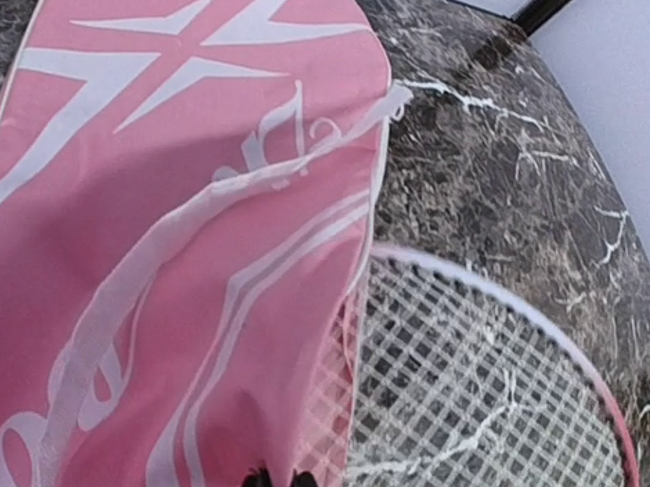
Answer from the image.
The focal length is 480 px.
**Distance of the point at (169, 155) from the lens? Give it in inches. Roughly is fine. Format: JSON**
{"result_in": 8}

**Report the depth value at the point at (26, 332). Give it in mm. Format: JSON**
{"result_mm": 150}

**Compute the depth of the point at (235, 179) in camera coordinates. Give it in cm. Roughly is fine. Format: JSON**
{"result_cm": 22}

